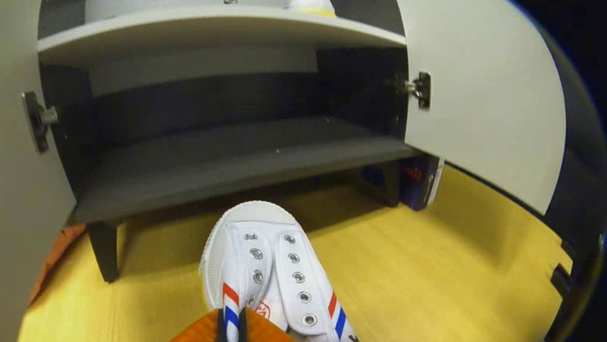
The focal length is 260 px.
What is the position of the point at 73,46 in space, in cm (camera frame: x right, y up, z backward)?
(-18.4, 14.3, -12.7)

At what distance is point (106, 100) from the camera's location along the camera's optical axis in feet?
1.06

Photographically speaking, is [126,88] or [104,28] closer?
[104,28]

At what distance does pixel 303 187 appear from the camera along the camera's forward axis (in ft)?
1.52

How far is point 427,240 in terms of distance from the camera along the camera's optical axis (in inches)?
13.70

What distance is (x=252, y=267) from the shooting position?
151mm

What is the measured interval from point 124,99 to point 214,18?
28.0 centimetres

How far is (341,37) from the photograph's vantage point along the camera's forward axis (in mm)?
313

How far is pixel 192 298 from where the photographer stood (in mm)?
213

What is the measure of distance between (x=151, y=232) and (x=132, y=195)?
0.469 ft

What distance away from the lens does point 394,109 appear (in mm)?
381

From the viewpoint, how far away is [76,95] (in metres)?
0.22

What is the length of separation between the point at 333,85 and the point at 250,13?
0.33 metres

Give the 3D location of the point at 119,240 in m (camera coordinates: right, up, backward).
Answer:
(-0.257, -0.108, -0.276)

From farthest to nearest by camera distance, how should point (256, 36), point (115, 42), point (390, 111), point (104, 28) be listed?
point (390, 111)
point (256, 36)
point (115, 42)
point (104, 28)

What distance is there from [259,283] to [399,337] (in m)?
0.18

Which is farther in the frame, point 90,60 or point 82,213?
point 90,60
